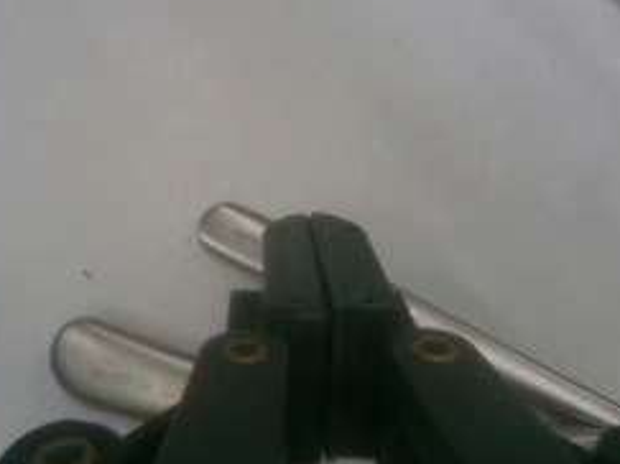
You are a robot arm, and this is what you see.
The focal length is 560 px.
Of the surface at x=29, y=314 and the surface at x=355, y=291, the lower depth value goes to the surface at x=355, y=291.
The surface at x=394, y=6 has a depth from the camera of 152mm.
The surface at x=100, y=388 appears at a camera distance of 116mm.
Of the pair the surface at x=401, y=368 and the surface at x=588, y=266, the one farther out is the surface at x=588, y=266.
